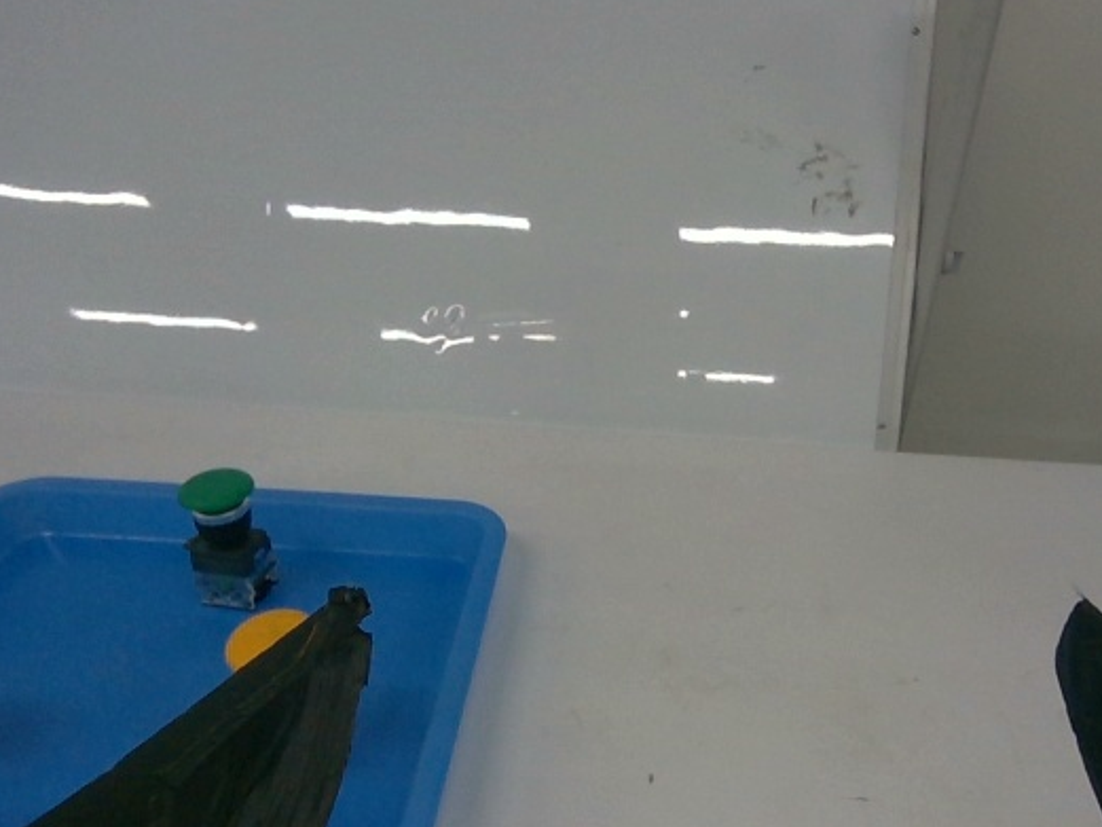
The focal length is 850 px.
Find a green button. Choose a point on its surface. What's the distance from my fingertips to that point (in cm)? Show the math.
Where the fingertips would meet: pixel (711, 636), depth ≈ 10.1 cm
Green button: pixel (210, 493), depth ≈ 44.4 cm
Ahead = object depth - fingertip depth = 44.4 - 10.1 = 34.3 cm
Right of the fingertips ≈ -23.2 cm
Down from the fingertips ≈ 0.3 cm
Total distance = √(ahead² + right² + down²) = √(34.3² + (-23.2)² + 0.3²) = 41.4 cm
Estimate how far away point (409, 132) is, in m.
0.655
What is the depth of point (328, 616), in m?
0.092
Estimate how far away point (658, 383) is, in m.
0.689
